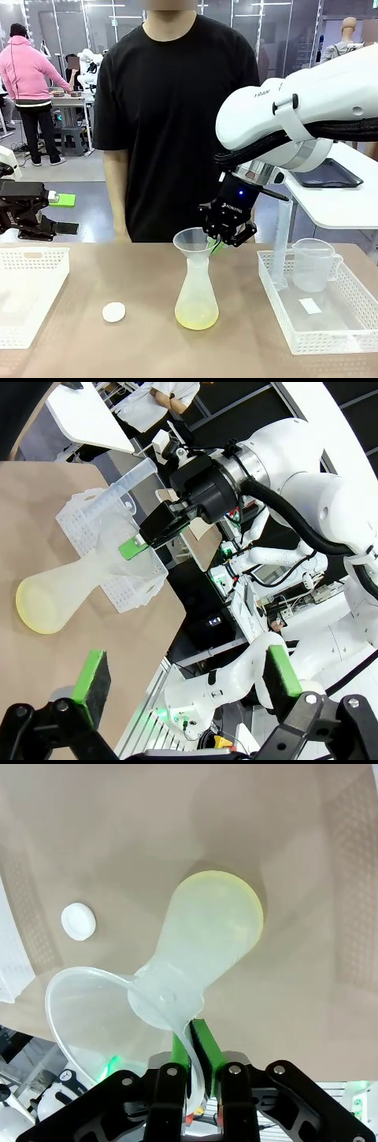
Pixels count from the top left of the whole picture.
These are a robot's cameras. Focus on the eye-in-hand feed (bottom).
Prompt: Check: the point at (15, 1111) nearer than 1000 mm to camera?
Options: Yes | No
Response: Yes

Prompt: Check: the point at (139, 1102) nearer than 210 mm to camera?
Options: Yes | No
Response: Yes

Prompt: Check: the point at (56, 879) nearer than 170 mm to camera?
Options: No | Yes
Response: No

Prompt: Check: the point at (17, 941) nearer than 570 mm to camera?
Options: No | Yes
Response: Yes

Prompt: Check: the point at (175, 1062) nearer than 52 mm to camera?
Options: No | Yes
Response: No

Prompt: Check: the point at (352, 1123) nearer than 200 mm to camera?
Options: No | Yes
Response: Yes

